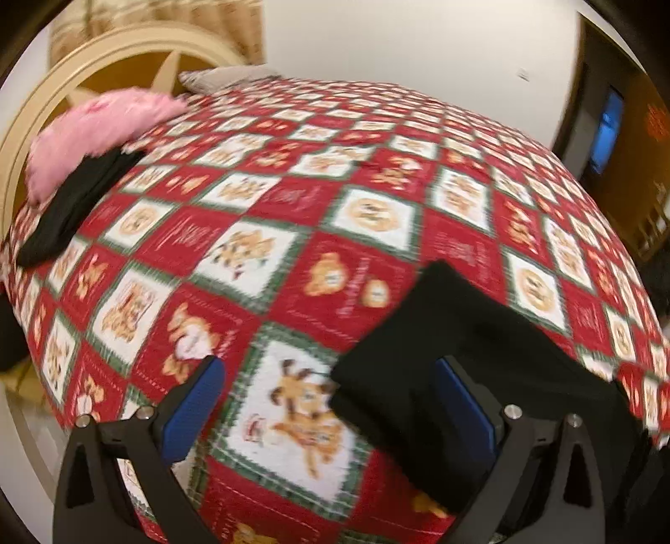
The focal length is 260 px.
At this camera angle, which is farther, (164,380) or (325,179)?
(325,179)

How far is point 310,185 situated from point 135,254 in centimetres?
21.4

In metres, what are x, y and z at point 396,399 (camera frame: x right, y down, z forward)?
(0.037, 0.061, 0.124)

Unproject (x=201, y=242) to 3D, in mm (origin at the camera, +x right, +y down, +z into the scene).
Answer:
(-121, -41, 224)

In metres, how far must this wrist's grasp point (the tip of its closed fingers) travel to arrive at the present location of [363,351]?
0.02

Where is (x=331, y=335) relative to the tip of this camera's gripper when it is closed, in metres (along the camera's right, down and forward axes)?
(0.003, -0.002, 0.035)

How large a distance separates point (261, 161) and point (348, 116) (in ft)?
1.07

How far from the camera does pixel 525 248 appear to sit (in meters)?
0.24

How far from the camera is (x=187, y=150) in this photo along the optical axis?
38.8 centimetres

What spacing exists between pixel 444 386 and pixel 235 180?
32.5 cm

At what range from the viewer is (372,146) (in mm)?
382

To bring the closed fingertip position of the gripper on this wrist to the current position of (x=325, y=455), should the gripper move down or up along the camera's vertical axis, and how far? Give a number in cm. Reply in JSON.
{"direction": "down", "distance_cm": 6.1}

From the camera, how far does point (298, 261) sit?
0.21m

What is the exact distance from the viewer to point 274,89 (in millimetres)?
817

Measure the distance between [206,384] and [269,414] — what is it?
56 mm

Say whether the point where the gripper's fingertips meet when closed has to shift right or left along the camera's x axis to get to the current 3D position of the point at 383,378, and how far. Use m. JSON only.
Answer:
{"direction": "right", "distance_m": 0.031}

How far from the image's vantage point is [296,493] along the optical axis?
0.351 feet

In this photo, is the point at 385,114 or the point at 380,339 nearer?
the point at 380,339

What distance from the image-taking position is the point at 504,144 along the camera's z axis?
552 mm

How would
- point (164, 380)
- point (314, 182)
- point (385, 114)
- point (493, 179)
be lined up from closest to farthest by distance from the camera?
point (164, 380), point (314, 182), point (493, 179), point (385, 114)

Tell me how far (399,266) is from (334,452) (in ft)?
0.49

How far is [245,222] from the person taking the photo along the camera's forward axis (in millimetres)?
244

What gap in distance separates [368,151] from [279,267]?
280mm

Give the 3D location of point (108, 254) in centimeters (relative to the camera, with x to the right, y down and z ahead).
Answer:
(-25.0, -3.6, 21.1)

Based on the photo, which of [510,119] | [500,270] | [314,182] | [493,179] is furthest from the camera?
[510,119]

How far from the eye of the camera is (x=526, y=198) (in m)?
0.33

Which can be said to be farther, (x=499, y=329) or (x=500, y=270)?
(x=500, y=270)
